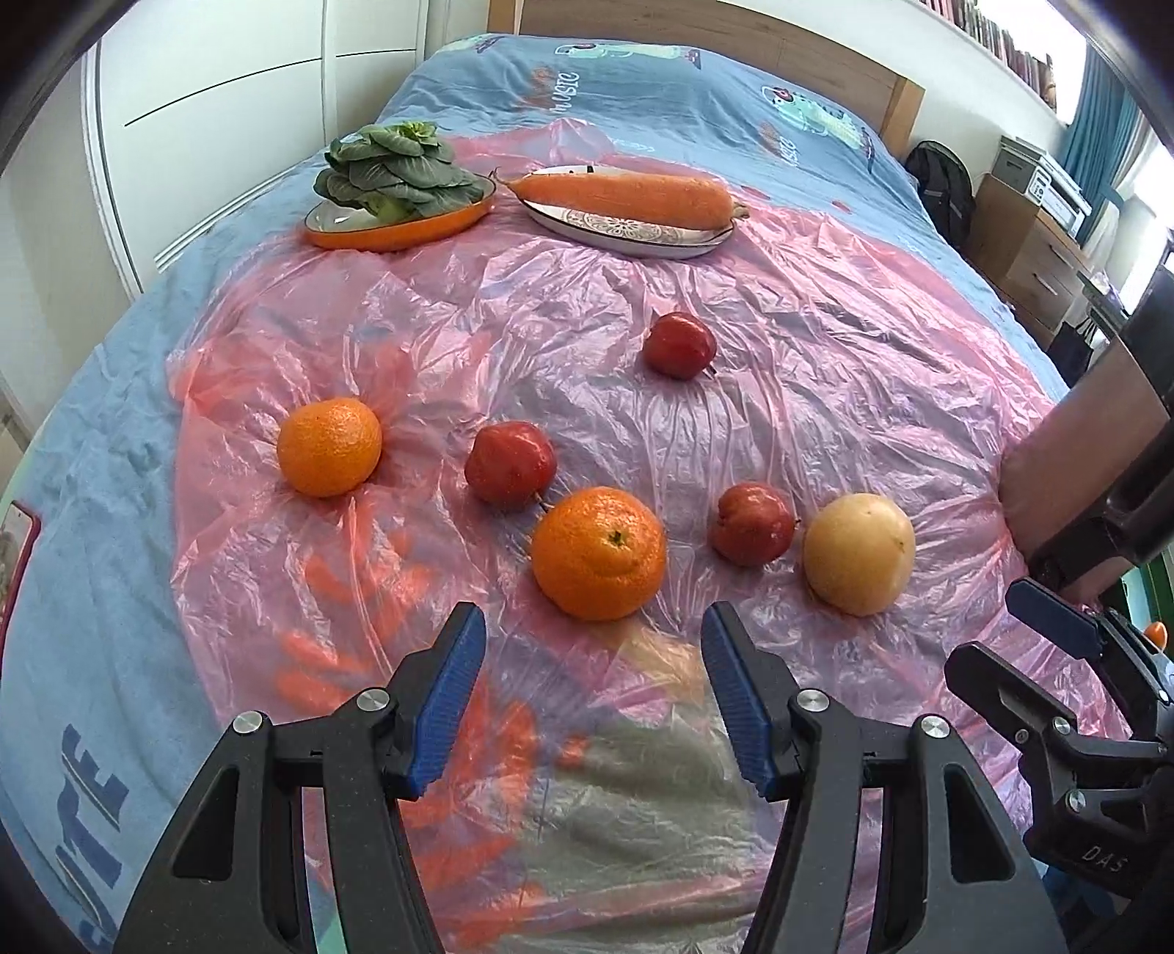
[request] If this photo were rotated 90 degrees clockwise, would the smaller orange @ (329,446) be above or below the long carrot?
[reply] above
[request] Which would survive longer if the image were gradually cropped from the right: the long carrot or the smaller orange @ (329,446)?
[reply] the smaller orange
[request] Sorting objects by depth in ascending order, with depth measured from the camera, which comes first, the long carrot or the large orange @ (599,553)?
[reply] the large orange
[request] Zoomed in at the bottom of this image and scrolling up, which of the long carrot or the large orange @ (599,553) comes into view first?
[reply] the large orange
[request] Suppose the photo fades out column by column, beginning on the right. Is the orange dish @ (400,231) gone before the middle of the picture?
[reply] no
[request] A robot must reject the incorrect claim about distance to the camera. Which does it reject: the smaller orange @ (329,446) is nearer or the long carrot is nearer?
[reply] the long carrot is nearer
